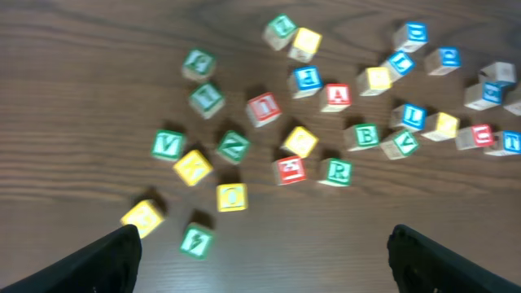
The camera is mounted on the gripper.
To widen the gap between the cube @ column 198, row 239 and the red-edged block @ column 288, row 167 by moving only the red-edged block @ column 288, row 167, should it be shoved left or right in the image?
=> Right
If the red-edged block @ column 288, row 167 started tipping sideways toward the cube @ column 198, row 239, which side of the red-edged block @ column 288, row 167, right or left as the camera sees it, would need a brace?
=> Left
To drop the wooden block @ column 143, row 216 out of the shot soonest, which way should the camera pan, right or left?
=> Right
Swinging the camera left or right: which one points it more at the wooden block @ column 143, row 216?
=> Left
If you crop this photo from the bottom edge upward, is the red-edged block @ column 288, row 167 the last of the two to be cut away, compared with the wooden block @ column 143, row 216?
=> Yes
